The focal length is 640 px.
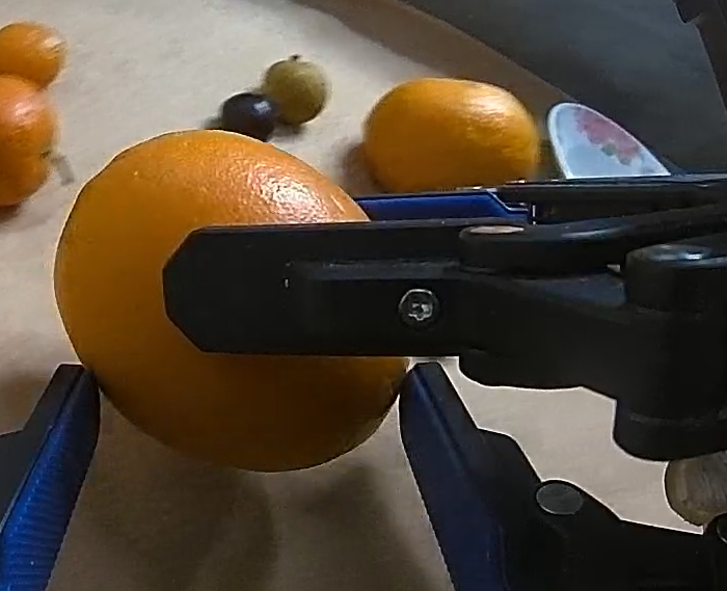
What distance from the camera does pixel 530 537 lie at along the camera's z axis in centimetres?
7.8

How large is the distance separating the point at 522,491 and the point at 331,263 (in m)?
0.042

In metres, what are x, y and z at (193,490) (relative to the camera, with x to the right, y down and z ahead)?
(-0.041, 0.050, 0.151)

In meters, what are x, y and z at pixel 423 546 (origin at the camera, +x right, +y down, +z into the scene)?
(0.020, 0.075, 0.180)

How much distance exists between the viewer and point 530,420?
241mm

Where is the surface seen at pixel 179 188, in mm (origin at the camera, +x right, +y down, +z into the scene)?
(-30, -18, 101)

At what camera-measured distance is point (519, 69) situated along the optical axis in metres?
0.406

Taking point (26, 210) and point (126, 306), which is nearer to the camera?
point (126, 306)

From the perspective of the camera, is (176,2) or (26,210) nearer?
(26,210)

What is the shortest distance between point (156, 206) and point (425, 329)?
0.051m

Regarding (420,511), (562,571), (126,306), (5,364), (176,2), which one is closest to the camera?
(562,571)

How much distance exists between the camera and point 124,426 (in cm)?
15.0

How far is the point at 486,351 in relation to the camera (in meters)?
0.074

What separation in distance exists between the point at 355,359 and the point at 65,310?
2.05 inches

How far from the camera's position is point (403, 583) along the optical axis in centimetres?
16.9

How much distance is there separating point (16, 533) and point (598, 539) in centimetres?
7.3

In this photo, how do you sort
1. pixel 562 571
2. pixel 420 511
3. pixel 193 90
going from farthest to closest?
pixel 193 90
pixel 420 511
pixel 562 571

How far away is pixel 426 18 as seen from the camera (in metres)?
0.362

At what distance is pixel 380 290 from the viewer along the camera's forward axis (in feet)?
0.250

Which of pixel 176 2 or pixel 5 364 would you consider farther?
pixel 176 2

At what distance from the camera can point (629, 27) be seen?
0.392 m

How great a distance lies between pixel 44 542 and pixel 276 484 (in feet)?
0.294

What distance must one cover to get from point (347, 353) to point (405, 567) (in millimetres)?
116
